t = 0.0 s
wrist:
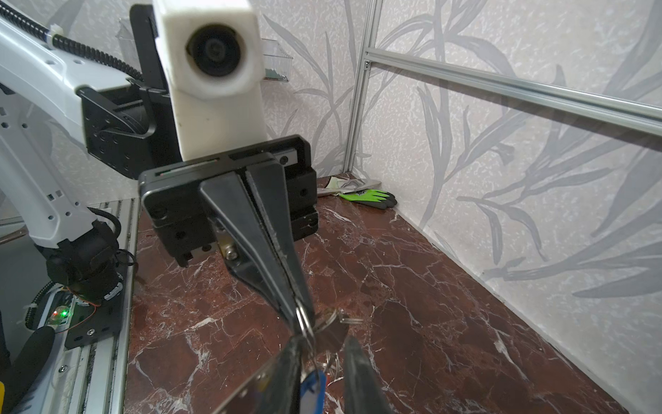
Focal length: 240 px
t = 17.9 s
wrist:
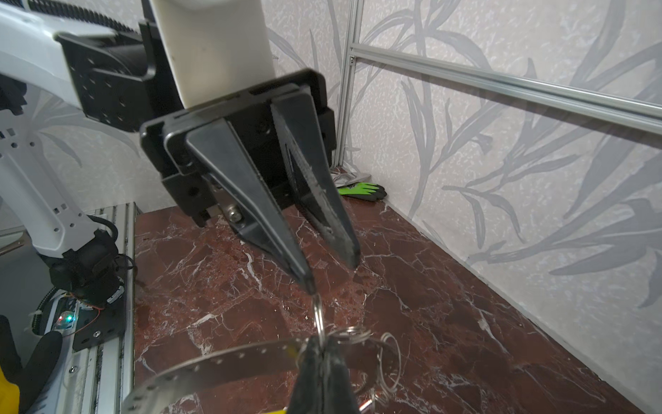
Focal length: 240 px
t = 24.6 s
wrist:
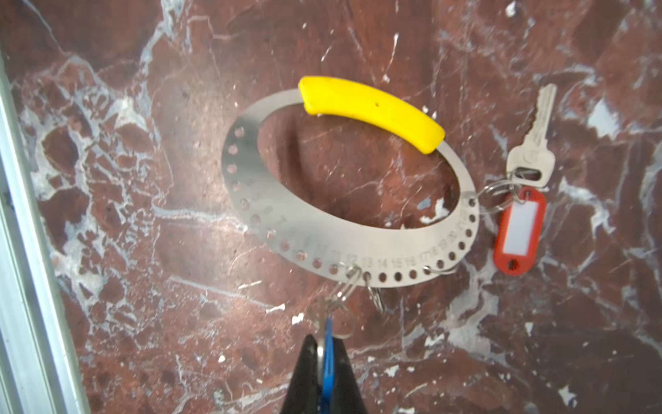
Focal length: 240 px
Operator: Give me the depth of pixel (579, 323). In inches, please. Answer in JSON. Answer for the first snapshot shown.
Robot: {"result_in": 19.1}
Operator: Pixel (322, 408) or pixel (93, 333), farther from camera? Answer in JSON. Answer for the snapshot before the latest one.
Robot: {"result": "pixel (93, 333)"}
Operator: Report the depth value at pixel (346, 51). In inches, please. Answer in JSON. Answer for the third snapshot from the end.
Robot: {"result_in": 30.9}
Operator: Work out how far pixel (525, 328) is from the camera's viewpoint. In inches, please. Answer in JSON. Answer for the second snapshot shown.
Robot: {"result_in": 20.2}
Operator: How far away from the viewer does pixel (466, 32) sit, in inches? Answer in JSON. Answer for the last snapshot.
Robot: {"result_in": 5.3}
